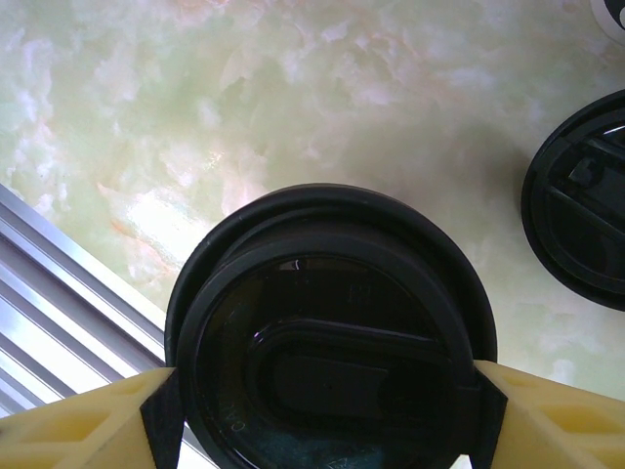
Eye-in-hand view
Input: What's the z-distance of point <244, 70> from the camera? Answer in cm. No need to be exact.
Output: 20 cm
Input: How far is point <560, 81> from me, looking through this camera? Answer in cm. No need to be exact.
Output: 19 cm
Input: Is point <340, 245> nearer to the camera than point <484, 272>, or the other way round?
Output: point <340, 245>
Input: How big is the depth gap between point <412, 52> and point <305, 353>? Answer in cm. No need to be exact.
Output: 10 cm
